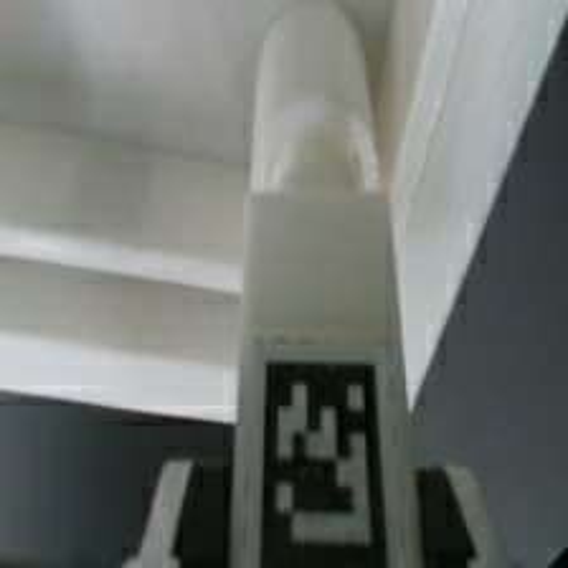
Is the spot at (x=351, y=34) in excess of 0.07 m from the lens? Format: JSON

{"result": true}

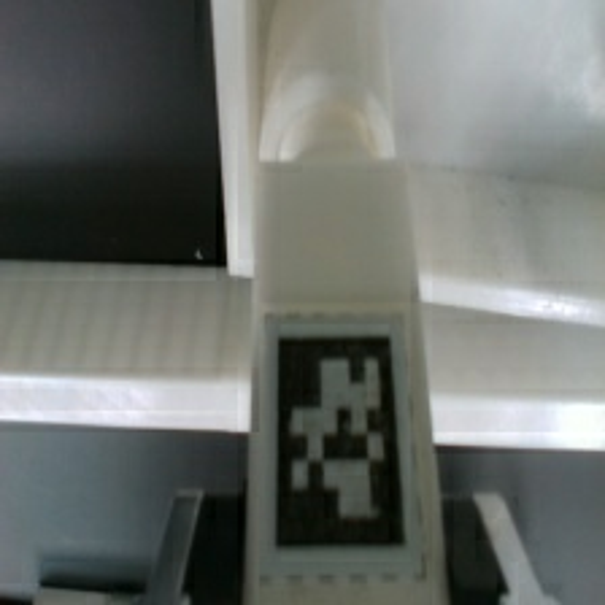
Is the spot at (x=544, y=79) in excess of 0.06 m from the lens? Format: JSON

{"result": true}

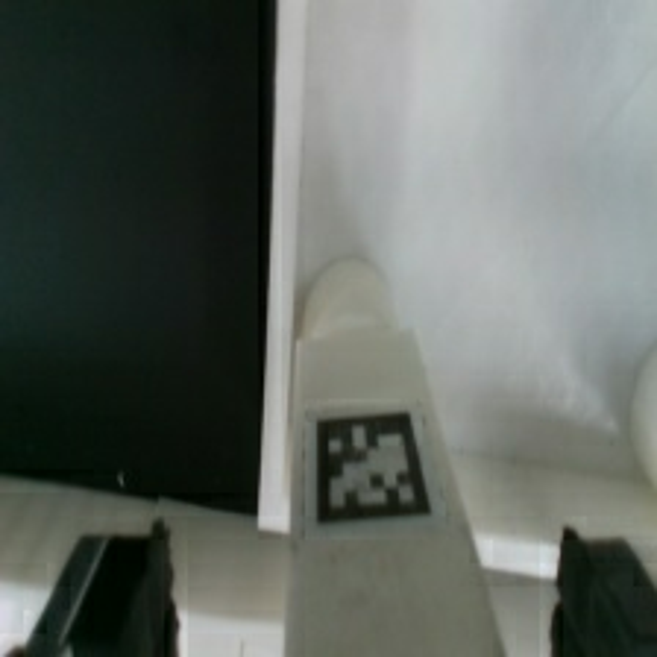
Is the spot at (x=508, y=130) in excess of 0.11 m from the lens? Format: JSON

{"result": true}

